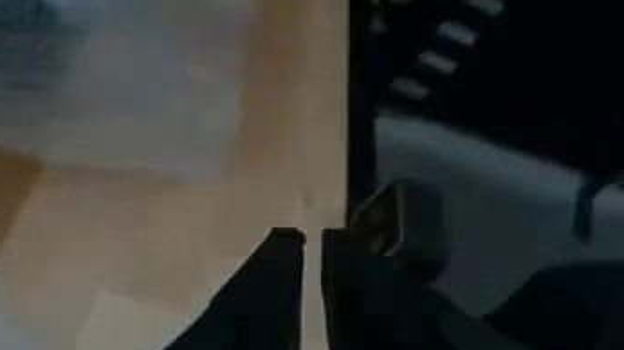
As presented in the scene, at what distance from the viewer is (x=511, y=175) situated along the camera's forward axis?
1782mm

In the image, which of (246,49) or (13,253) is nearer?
(13,253)

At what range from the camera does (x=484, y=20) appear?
672 millimetres

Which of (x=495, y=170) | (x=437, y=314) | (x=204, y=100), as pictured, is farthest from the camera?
(x=495, y=170)

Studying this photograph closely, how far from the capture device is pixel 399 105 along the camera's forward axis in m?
0.77

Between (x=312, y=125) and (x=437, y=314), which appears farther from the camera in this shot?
(x=312, y=125)

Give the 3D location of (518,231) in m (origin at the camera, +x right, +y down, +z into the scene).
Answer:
(0.549, 0.151, 1.637)

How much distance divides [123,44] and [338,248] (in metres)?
0.29

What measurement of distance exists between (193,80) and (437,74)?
44.5 cm

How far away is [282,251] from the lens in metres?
0.09

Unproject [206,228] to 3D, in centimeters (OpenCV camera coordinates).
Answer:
(-5.3, 2.6, 28.9)

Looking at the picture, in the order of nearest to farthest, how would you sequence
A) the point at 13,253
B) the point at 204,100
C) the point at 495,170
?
1. the point at 13,253
2. the point at 204,100
3. the point at 495,170

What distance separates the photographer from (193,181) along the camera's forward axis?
0.30 m

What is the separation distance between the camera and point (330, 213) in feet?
1.10

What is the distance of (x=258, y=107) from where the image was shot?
14.26 inches

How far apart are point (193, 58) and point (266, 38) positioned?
2.62 inches

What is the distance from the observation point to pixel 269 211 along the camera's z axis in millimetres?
314

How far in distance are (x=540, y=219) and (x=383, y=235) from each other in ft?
5.08

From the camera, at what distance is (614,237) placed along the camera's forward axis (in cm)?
181.1

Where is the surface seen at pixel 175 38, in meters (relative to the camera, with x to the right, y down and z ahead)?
(-0.088, -0.087, 0.365)

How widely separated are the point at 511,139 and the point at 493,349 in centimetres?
172.7

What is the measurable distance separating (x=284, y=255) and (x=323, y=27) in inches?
14.99

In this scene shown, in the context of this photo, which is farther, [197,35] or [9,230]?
[197,35]
